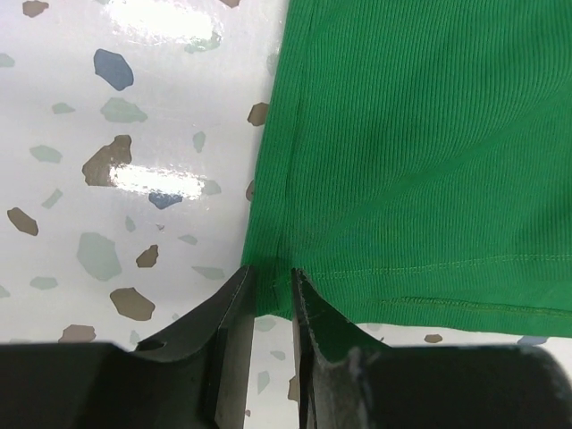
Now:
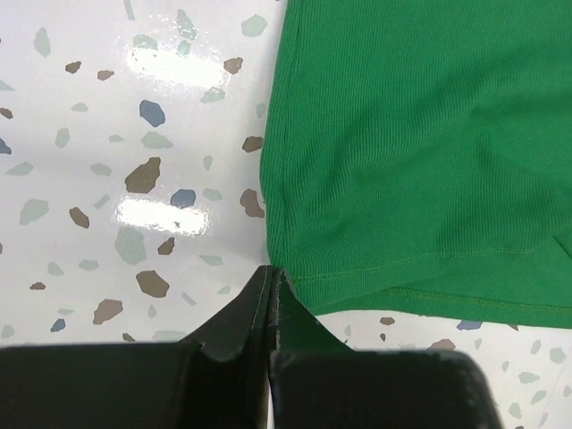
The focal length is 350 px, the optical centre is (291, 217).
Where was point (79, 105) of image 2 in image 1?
[2, 58]
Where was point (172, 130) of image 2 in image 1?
[146, 96]
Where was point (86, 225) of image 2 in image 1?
[33, 231]
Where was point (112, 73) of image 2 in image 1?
[45, 6]
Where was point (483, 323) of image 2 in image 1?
[549, 338]
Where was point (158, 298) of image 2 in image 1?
[141, 321]
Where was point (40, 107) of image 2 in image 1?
out of view
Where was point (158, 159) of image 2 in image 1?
[128, 138]
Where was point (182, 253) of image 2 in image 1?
[170, 265]
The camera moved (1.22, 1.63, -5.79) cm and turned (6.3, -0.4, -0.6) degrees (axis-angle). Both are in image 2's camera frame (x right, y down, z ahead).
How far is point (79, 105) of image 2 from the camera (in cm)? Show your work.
In image 1: (2, 58)
Lens distortion: small
Corrected for the turn = (2, 58) rotated by (-6.3, 0.4, 0.6) degrees = (20, 100)
Disparity in x = 20 - 79 = -59 px
Pixels from centre = 20 - 291 = -271 px
Depth = (focal length · move right - pixels from centre · move ahead) / disparity = (350 · 1.22 - (-271) · (-5.79)) / (-59) = (427 - 1569.09) / (-59) = -1142.09 / (-59) = 19.4 cm
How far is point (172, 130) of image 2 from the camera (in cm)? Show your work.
In image 1: (146, 96)
Lens distortion: small
Corrected for the turn = (146, 96) rotated by (-6.3, 0.4, 0.6) degrees = (154, 137)
Disparity in x = 154 - 172 = -18 px
Pixels from centre = 154 - 291 = -137 px
Depth = (focal length · move right - pixels from centre · move ahead) / disparity = (350 · 1.22 - (-137) · (-5.79)) / (-18) = (427 - 793.23) / (-18) = -366.23 / (-18) = 20.3 cm
